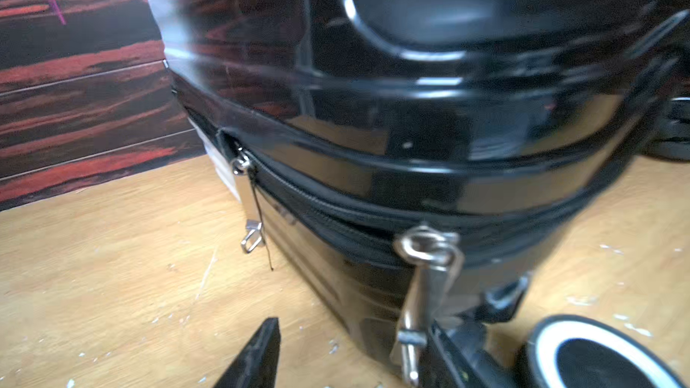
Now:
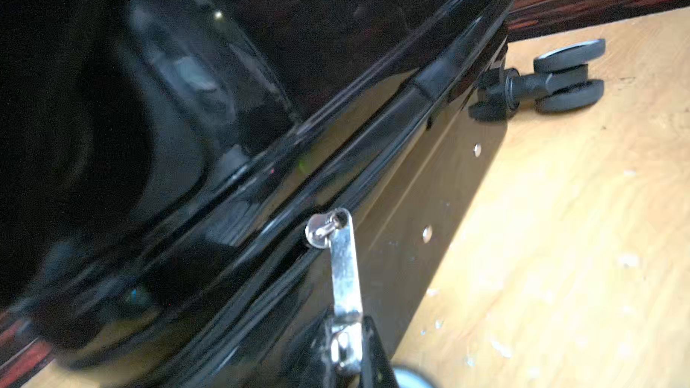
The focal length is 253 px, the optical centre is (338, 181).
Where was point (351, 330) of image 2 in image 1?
moved
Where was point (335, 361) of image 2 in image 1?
moved
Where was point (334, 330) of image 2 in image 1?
moved
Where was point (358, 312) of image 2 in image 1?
moved
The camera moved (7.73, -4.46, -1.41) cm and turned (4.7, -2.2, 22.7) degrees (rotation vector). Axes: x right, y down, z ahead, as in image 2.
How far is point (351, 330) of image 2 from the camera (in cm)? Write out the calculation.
Match in image 1: it moved, so can't triangulate
Depth by eye ≈ 8.1 cm
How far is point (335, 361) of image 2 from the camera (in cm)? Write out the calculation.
Match in image 1: it moved, so can't triangulate
Depth by eye ≈ 7.0 cm
